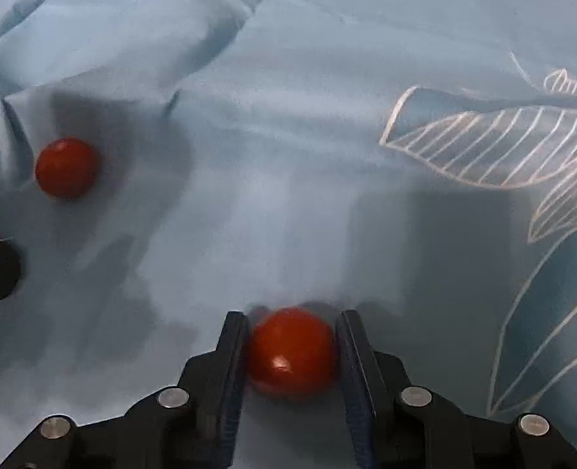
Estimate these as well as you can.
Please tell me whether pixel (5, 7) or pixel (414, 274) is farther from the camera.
pixel (5, 7)
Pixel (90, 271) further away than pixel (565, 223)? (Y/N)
Y
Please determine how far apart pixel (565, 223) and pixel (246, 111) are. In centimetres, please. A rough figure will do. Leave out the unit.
12
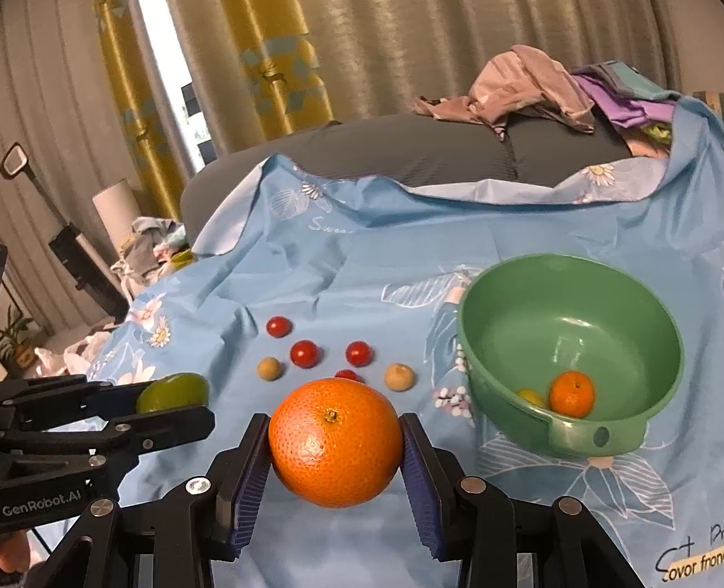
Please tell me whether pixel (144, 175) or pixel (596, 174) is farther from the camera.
pixel (144, 175)
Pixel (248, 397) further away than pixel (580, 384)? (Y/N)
Y
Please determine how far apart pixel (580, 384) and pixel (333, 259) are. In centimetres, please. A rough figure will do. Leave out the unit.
40
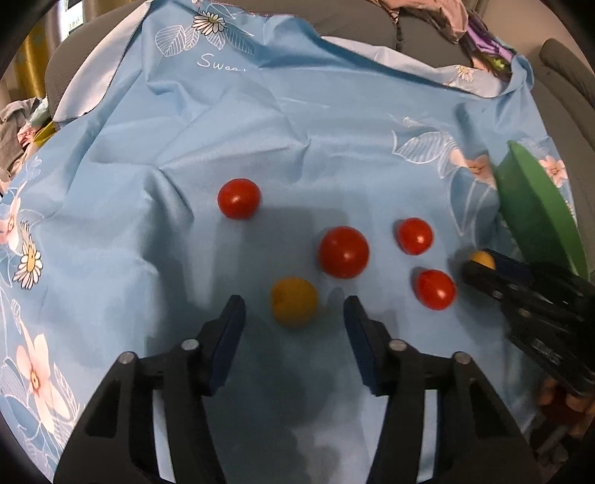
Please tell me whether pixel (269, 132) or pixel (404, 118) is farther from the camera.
pixel (404, 118)
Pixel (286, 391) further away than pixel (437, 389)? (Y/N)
Y
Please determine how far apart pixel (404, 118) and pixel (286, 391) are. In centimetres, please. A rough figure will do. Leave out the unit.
33
